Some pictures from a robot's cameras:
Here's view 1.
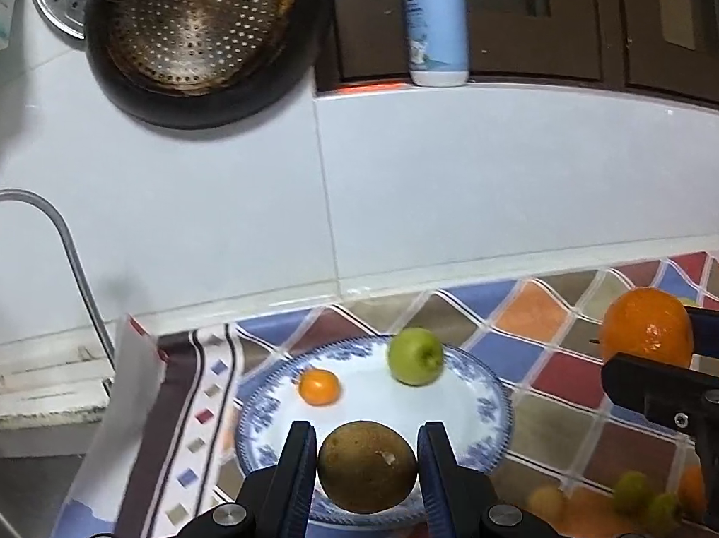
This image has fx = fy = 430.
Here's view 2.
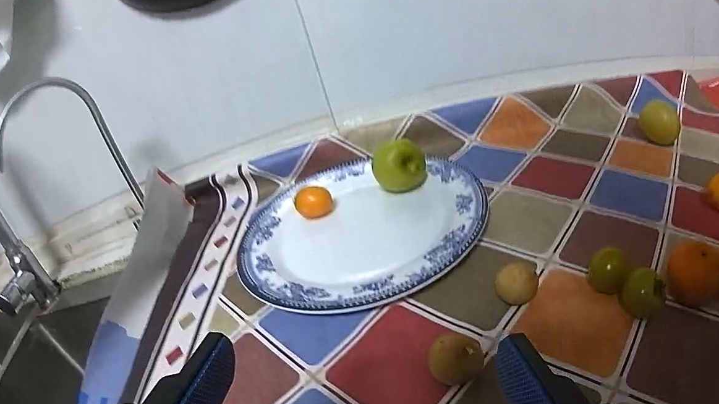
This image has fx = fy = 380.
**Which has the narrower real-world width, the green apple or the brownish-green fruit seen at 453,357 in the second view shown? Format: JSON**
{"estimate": "brownish-green fruit"}

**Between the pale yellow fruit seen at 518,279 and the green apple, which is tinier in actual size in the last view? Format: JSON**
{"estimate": "pale yellow fruit"}

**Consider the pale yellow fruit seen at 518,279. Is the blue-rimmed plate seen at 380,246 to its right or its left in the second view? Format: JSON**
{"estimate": "left"}

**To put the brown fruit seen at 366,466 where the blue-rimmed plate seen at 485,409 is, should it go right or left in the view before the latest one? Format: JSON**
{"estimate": "right"}

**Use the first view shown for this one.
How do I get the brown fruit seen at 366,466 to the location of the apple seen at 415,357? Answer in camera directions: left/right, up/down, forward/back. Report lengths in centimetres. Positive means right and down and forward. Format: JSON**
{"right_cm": 4.1, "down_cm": -0.9, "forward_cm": 25.1}

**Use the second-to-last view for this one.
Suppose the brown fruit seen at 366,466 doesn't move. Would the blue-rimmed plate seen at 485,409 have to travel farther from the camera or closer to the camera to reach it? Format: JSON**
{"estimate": "closer"}

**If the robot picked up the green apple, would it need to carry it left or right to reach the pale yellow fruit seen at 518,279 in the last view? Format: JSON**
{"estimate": "right"}

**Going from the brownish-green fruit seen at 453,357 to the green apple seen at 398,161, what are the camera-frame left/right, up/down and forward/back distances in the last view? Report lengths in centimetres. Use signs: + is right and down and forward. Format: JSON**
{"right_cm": -1.4, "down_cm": -12.6, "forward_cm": 15.4}

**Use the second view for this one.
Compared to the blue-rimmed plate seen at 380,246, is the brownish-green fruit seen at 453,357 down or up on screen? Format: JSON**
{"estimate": "down"}

